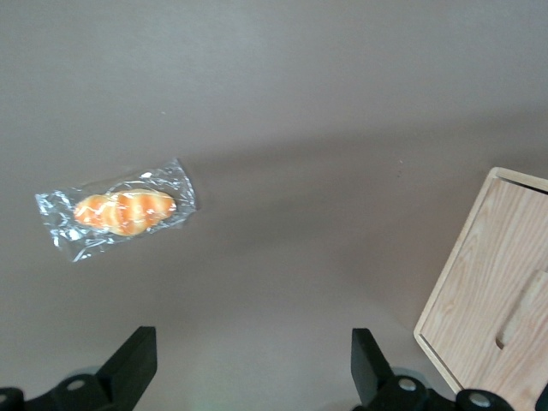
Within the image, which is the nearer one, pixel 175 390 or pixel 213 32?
pixel 213 32

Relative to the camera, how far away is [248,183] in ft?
1.588

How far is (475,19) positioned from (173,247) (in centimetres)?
53.5

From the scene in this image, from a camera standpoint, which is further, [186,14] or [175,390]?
[175,390]

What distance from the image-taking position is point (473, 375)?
0.482m

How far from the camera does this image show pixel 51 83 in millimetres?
406

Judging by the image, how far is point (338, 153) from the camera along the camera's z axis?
1.602 ft

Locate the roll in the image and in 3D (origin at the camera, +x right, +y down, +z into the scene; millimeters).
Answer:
(125, 211), at (-198, 2, 434)

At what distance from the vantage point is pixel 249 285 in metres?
0.540

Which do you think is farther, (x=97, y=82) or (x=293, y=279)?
(x=293, y=279)

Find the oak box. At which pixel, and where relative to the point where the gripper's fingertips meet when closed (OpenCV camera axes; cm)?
(489, 300), offset (32.4, 7.9, 31.9)

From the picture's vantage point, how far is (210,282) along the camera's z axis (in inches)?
20.79

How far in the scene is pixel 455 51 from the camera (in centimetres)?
46.3

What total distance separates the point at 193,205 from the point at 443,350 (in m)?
0.465

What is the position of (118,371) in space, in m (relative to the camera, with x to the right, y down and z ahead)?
(-0.054, 0.055, 0.113)

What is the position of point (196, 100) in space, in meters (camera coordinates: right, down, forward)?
(-0.105, -0.145, 0.436)

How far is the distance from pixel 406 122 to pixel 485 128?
0.436 ft

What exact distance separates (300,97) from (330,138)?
7.2 cm

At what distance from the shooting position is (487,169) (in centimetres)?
53.3
